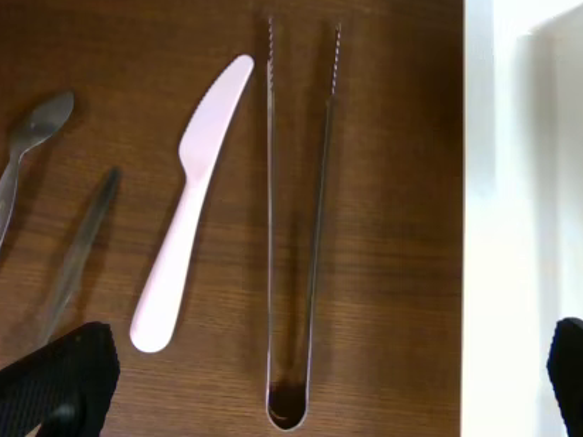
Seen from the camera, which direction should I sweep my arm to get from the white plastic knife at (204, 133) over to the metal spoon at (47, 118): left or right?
left
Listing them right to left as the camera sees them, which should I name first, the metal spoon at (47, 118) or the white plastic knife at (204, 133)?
the white plastic knife
